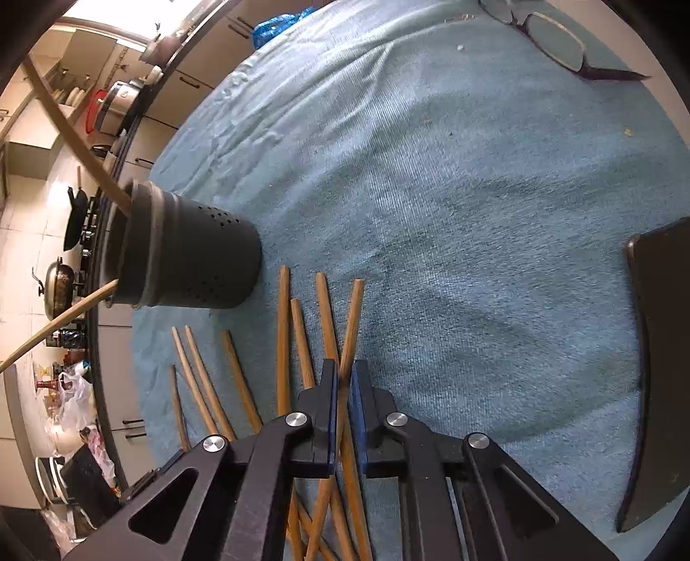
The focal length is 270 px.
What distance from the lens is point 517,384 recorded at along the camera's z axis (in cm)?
9.3

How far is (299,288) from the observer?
0.160m

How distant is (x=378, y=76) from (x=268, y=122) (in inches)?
4.37

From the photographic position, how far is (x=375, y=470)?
6.5 cm

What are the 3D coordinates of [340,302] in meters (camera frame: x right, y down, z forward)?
(0.000, 0.002, 0.144)

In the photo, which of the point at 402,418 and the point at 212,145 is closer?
the point at 402,418

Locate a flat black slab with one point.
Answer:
(660, 367)

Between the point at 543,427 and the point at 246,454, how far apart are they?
121 mm

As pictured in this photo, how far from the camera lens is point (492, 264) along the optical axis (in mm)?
104

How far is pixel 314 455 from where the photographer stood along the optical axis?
0.223 feet

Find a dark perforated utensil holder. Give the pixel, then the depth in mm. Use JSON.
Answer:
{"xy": [189, 258], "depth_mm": 133}

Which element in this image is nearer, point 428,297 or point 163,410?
point 428,297

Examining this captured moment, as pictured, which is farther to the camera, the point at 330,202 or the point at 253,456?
the point at 330,202

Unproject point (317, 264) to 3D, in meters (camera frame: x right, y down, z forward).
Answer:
(-0.014, -0.020, 0.155)

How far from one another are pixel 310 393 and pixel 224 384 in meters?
0.135

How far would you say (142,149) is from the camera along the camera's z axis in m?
0.891

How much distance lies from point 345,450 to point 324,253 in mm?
112

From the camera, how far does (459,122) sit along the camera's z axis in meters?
0.112

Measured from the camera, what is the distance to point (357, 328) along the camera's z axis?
5.14 inches
